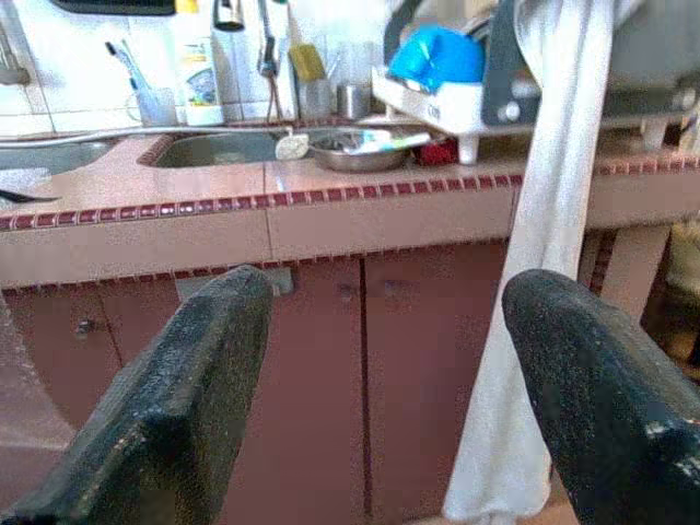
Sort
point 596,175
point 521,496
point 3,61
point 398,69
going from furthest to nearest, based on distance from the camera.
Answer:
point 3,61 > point 521,496 > point 398,69 > point 596,175

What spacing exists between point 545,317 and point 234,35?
0.983m

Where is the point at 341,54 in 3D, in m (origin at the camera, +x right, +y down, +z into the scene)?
(-0.019, -0.428, 0.930)

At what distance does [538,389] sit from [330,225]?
42.0 centimetres

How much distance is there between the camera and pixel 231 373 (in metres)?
0.072

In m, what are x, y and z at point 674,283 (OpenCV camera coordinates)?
(0.622, 0.052, 0.845)

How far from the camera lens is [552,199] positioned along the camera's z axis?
49.6 cm

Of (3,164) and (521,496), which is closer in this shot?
(521,496)

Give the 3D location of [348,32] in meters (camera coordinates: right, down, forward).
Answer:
(-0.005, -0.475, 0.932)

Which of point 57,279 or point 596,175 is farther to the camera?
point 596,175

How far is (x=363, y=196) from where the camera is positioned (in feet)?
1.623

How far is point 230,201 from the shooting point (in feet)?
1.551

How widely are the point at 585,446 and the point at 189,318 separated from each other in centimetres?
6.7

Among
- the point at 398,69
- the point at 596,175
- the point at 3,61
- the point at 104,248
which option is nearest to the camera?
the point at 104,248

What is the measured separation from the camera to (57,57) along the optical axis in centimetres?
86.8

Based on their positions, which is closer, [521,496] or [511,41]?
[511,41]

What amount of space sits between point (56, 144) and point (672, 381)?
102.2 cm

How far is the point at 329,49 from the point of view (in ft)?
3.079

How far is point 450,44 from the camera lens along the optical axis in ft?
1.873

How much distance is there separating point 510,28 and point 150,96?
659 millimetres

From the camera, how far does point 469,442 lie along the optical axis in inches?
26.34

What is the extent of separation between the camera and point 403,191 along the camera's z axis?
1.645ft

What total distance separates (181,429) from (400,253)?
55.1 cm
